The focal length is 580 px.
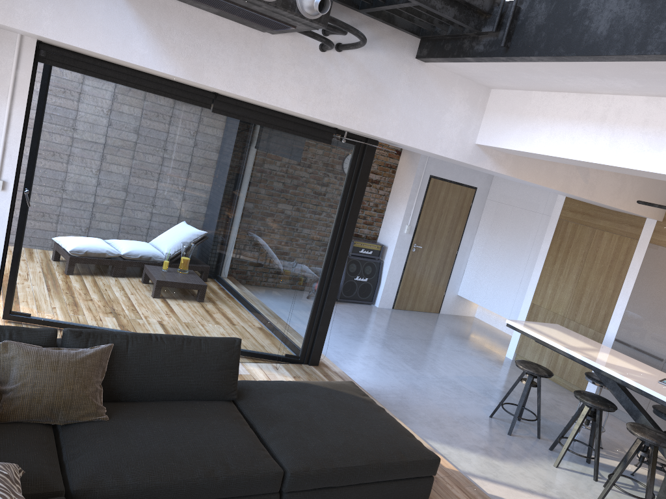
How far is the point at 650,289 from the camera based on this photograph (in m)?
6.38

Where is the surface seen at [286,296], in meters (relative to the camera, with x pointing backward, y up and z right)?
(-4.98, -0.33, -0.40)

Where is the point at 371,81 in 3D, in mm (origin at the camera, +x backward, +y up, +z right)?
(-4070, 1249, 273)

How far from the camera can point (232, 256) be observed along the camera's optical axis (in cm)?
479

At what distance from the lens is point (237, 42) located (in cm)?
353

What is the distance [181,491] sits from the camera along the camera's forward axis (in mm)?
2482

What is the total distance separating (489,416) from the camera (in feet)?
18.3

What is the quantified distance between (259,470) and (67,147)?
9.64ft

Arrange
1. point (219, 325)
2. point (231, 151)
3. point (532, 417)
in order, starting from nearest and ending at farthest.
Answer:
1. point (231, 151)
2. point (219, 325)
3. point (532, 417)

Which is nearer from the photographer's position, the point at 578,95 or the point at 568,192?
the point at 578,95

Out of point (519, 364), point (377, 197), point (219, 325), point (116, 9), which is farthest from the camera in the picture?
point (377, 197)

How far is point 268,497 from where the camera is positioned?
274 cm

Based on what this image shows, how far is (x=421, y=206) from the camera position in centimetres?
867

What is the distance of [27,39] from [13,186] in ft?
2.94

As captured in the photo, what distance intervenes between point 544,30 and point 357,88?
50.8 inches

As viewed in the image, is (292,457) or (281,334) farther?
(281,334)

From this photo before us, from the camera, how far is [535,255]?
329 inches

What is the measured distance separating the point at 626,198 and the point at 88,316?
5.27 meters

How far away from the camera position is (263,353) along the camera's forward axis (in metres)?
5.05

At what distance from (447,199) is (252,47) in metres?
5.75

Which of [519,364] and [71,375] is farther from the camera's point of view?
[519,364]

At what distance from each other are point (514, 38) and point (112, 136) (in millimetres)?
2935

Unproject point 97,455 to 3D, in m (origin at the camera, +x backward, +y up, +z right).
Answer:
(-2.45, -0.84, -1.00)
